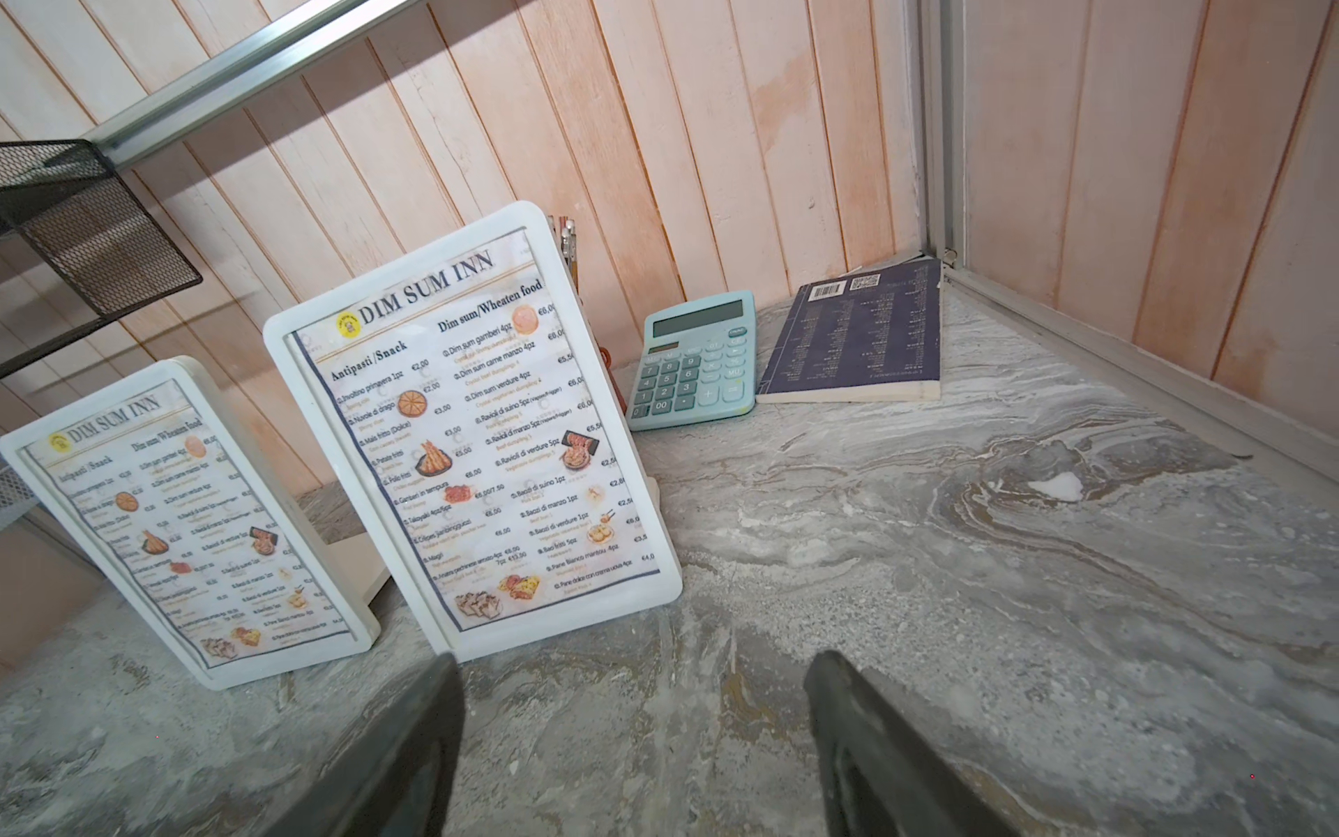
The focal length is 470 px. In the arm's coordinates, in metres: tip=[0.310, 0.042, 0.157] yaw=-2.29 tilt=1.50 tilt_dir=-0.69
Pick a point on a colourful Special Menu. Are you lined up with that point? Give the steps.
Colourful Special Menu: pixel (443, 364)
Where the gripper would land, going straight down: below the image
Error right in the image ≈ -0.112 m
Error up in the image ≈ 0.181 m
Image right, in the arm's axes = (cos(yaw), sin(yaw)) = (cos(-2.29), sin(-2.29)) = (-0.659, -0.752)
Image up, in the arm's axes = (-sin(yaw), cos(yaw)) = (0.752, -0.659)
Move = error right × image right + error up × image up = -0.112 × (-0.659, -0.752) + 0.181 × (0.752, -0.659) = (0.210, -0.035) m
Target = tip + move = (0.310, 0.042) + (0.210, -0.035) = (0.520, 0.007) m
Length of the move = √(0.210² + (-0.035)²) = 0.213 m
Lined up (within 0.02 m)? 0.213 ≥ 0.02, so no
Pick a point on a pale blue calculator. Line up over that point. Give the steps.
Pale blue calculator: pixel (694, 376)
Where the gripper would land, going straight down: below the image
Error right in the image ≈ 0.001 m
Error up in the image ≈ 0.339 m
Image right, in the arm's axes = (cos(yaw), sin(yaw)) = (cos(-2.29), sin(-2.29)) = (-0.659, -0.752)
Image up, in the arm's axes = (-sin(yaw), cos(yaw)) = (0.752, -0.659)
Move = error right × image right + error up × image up = 0.001 × (-0.659, -0.752) + 0.339 × (0.752, -0.659) = (0.254, -0.224) m
Target = tip + move = (0.310, 0.042) + (0.254, -0.224) = (0.564, -0.182) m
Length of the move = √(0.254² + (-0.224)²) = 0.339 m
Lined up before the move (within 0.02 m)? 0.339 ≥ 0.02, so no
